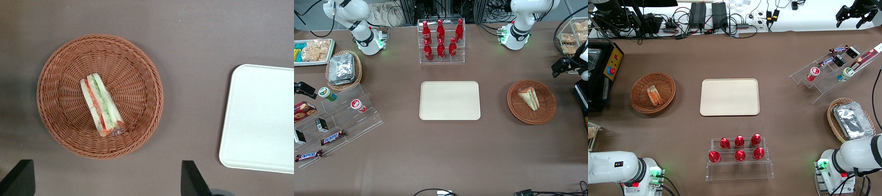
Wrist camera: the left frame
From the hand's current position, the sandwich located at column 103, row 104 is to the left.
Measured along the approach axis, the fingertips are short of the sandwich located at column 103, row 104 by 14.6 inches.
